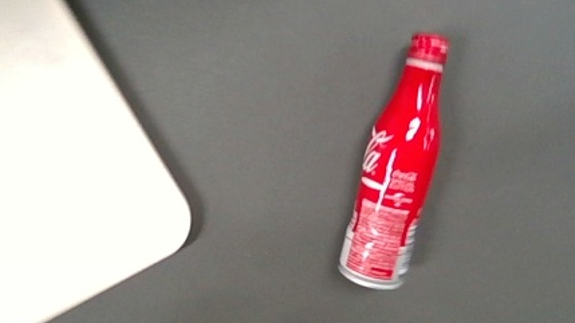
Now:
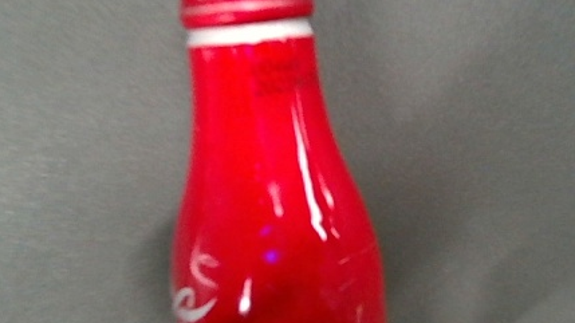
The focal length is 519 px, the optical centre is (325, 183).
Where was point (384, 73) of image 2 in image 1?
[452, 100]
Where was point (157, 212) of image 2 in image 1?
[361, 122]
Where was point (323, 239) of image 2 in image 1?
[425, 137]
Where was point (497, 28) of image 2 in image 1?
[495, 97]
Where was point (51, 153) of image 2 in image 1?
[335, 91]
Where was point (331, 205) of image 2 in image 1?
[429, 129]
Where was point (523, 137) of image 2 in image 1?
[493, 138]
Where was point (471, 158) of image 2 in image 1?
[473, 139]
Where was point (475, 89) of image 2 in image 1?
[481, 115]
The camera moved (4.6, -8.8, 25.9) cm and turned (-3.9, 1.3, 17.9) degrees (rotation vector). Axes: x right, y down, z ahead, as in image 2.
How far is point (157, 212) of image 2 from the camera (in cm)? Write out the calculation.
In image 1: (361, 122)
Lens distortion: small
Without the rotation = (361, 122) rotated by (3.9, -1.3, -17.9) degrees = (324, 80)
Parallax in x = 324 − 157 = 167 px
Pixels from centre = 324 − 325 = -1 px
Depth = (focal length × move right − pixels from centre × move ahead) / parallax = (519 × 4.6 − (-1) × 25.9) / 167 = (2387.4 − (-25.9)) / 167 = 2413.3 / 167 = 14.5 cm
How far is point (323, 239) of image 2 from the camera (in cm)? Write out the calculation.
In image 1: (425, 137)
Lens distortion: small
Without the rotation = (425, 137) rotated by (3.9, -1.3, -17.9) degrees = (389, 75)
Parallax in y = 75 − 239 = -164 px
Pixels from centre = 75 − 183 = -108 px
Depth = (focal length × move down − pixels from centre × move ahead) / parallax = (519 × (-8.8) − (-108) × 25.9) / (-164) = (-4567.2 − (-2797.2)) / (-164) = -1770 / (-164) = 10.8 cm
